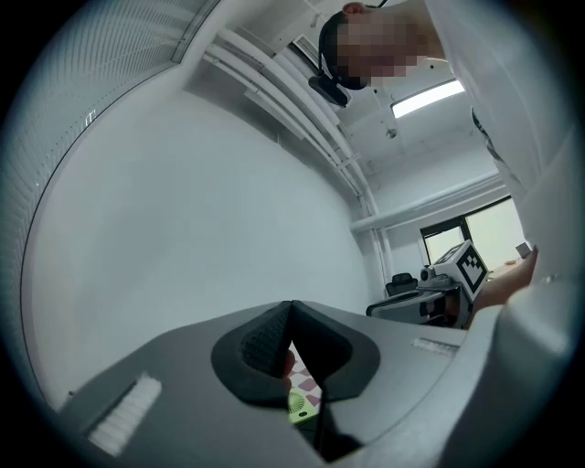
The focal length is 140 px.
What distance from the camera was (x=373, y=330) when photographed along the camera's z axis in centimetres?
5.8
